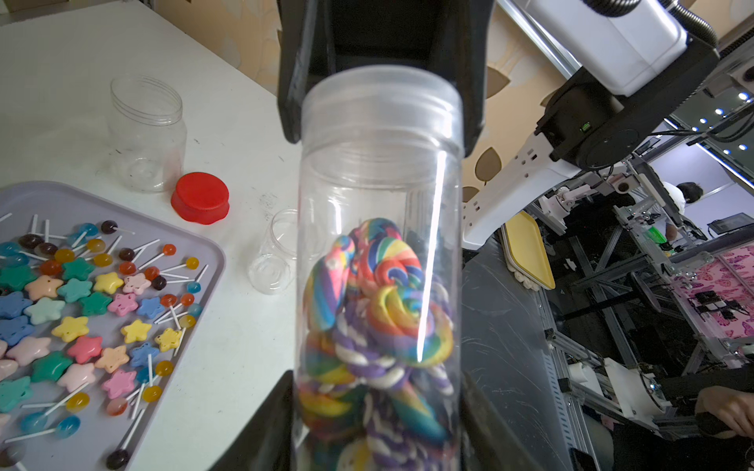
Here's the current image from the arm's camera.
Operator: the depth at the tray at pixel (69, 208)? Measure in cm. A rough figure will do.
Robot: I'd say 31 centimeters.
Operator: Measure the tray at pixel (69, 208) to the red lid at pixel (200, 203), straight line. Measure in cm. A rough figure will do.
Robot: Close to 13 centimeters.
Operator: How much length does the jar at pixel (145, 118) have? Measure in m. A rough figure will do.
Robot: It's 0.13 meters long.
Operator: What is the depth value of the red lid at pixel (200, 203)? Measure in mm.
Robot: Close to 368 millimeters.
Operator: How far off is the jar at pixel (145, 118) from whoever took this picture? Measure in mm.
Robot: I'd say 286 millimeters.
